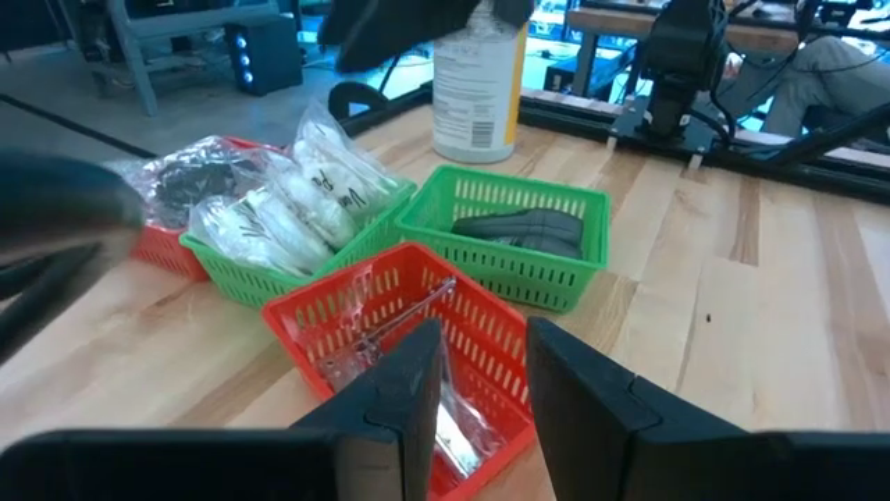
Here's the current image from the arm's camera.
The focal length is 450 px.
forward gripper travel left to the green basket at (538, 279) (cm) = 20.1
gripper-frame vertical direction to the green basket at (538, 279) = down
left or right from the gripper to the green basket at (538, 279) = right
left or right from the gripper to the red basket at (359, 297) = left
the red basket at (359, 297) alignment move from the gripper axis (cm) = left: 6.9 / down: 7.1
